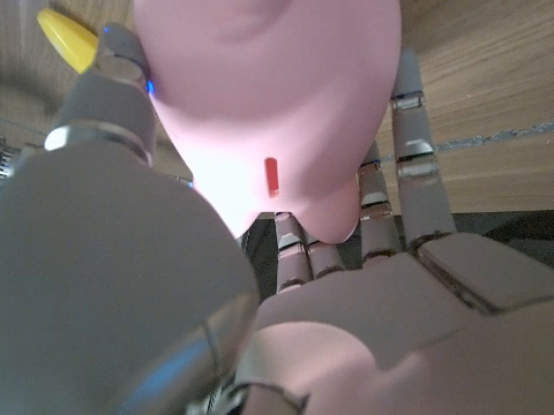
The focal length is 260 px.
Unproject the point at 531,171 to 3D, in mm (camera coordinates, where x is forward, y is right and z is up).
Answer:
(298, 318, 42)

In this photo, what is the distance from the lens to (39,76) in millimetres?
331

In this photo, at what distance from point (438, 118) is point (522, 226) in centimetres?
33.5

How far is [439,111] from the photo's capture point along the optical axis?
0.785 feet

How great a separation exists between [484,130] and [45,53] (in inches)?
17.88

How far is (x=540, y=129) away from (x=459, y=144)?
6.7cm

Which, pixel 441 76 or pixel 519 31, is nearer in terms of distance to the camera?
pixel 519 31

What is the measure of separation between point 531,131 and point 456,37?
0.487ft

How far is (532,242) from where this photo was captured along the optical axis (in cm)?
40.1

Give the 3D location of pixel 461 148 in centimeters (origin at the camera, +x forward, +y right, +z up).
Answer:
(28.7, 21.6, 6.4)

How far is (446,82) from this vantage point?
206mm

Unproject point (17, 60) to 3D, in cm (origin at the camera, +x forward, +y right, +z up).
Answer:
(30.8, -28.2, 14.8)

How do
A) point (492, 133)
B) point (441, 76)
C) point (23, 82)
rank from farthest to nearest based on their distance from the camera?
point (23, 82) > point (492, 133) > point (441, 76)

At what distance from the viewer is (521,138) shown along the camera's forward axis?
0.249 metres

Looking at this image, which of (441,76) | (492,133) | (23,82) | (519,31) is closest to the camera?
(519,31)

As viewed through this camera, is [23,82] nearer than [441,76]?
No

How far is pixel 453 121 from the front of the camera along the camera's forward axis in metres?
0.247

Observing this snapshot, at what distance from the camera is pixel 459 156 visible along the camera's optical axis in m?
0.303

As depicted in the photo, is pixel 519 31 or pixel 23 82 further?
pixel 23 82

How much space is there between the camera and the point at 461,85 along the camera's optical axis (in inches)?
8.11

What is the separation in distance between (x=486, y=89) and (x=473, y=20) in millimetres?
69

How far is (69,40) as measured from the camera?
21.4cm
